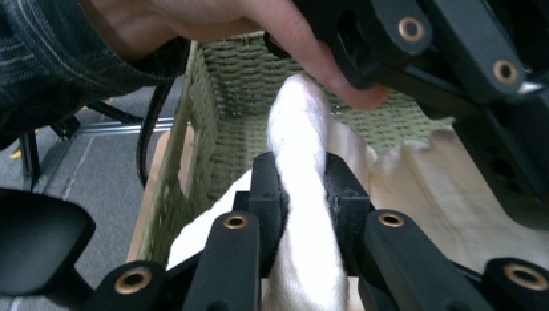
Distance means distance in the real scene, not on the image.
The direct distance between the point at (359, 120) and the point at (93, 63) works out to 30.1cm.
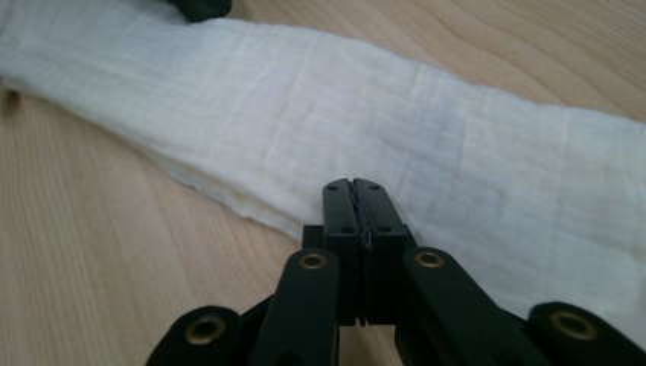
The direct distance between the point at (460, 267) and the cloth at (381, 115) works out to 8.0cm.
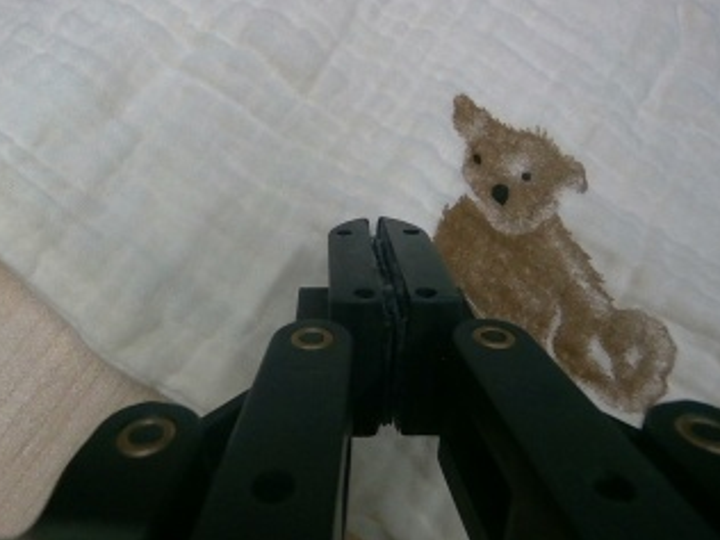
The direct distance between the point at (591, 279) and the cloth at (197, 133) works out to 10.2cm.
